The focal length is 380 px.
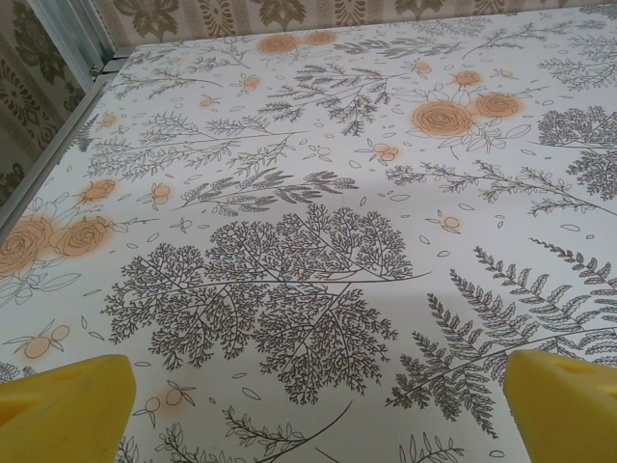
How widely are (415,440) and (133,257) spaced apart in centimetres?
16.7

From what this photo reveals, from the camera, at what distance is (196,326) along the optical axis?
178mm

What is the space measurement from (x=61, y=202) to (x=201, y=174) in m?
0.093

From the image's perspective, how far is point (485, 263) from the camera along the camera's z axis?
183 mm

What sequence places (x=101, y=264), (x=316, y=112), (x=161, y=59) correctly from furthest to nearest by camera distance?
(x=161, y=59) > (x=316, y=112) > (x=101, y=264)

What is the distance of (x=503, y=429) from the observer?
13.9 centimetres

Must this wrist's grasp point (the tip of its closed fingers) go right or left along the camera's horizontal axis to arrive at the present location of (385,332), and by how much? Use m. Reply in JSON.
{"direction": "right", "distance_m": 0.031}

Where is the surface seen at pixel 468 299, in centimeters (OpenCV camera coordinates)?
(7.2, 3.1, 17.2)

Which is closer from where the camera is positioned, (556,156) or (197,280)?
(197,280)

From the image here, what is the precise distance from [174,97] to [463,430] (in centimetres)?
30.4

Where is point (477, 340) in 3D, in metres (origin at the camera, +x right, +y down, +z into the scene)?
(0.071, 0.047, 0.160)

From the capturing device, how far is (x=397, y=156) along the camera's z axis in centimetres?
23.8

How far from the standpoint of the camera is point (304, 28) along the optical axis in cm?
40.2

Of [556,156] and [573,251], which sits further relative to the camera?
[556,156]

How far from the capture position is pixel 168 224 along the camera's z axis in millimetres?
221

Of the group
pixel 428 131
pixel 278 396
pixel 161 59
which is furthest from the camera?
pixel 161 59

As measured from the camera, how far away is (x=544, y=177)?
0.703 feet

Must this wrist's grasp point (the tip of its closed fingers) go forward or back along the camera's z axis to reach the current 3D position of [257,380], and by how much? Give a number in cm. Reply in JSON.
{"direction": "forward", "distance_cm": 6.5}

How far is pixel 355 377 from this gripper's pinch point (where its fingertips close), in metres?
0.070

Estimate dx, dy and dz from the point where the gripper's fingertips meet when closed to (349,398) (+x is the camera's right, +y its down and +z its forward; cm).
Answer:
(1.3, 3.3, 5.7)

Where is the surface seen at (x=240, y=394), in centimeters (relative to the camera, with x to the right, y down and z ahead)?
(-3.0, 6.8, 15.6)

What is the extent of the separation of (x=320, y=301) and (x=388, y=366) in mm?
43

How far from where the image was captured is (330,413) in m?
0.148

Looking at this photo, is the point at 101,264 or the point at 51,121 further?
the point at 51,121

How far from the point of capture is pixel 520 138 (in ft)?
0.778

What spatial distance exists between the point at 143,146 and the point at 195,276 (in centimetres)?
13.0

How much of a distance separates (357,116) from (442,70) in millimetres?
88
